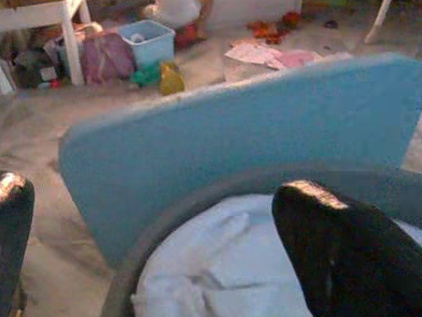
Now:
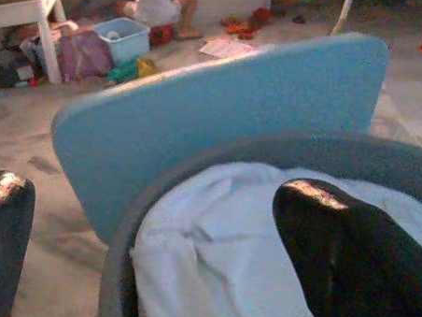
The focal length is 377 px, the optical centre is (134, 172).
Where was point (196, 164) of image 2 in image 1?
[210, 193]
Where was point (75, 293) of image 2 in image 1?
[86, 302]
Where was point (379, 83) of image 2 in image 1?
[419, 107]
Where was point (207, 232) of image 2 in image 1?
[218, 278]
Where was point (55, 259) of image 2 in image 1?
[69, 266]
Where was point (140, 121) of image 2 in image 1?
[152, 143]
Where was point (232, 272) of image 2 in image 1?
out of view
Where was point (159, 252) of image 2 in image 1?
[161, 300]
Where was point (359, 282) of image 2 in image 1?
on the gripper
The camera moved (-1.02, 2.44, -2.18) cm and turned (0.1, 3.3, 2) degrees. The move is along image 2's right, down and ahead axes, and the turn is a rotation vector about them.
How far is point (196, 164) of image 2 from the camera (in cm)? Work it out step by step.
In image 1: (210, 193)
Lens distortion: small
Without the rotation = (210, 193) rotated by (-0.1, -3.3, -2) degrees = (188, 191)
Parallax in y = 191 - 164 = 27 px
Pixels from centre = 191 - 172 = 19 px
Depth = (focal length · move down - pixels from centre · move ahead) / parallax = (377 · 2.44 - 19 · (-2.18)) / 27 = (919.88 - (-41.42)) / 27 = 961.3 / 27 = 35.6 cm
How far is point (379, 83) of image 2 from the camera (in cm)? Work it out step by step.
In image 1: (419, 107)
Lens distortion: small
Without the rotation = (419, 107) rotated by (-0.1, -3.3, -2) degrees = (384, 101)
Parallax in y = 101 - 83 = 18 px
Pixels from centre = 101 - 172 = -71 px
Depth = (focal length · move down - pixels from centre · move ahead) / parallax = (377 · 2.44 - (-71) · (-2.18)) / 18 = (919.88 - 154.78) / 18 = 765.1 / 18 = 42.5 cm
